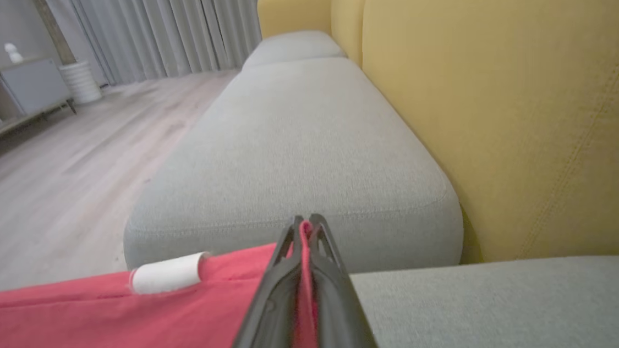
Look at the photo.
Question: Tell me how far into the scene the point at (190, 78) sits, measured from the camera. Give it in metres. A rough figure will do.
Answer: 3.03 metres.

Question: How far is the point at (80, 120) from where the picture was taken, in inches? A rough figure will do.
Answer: 86 inches.

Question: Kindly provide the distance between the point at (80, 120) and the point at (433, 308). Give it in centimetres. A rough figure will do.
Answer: 286 centimetres.

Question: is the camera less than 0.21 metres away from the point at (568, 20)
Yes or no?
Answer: No.

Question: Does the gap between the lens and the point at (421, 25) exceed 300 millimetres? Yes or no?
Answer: Yes.

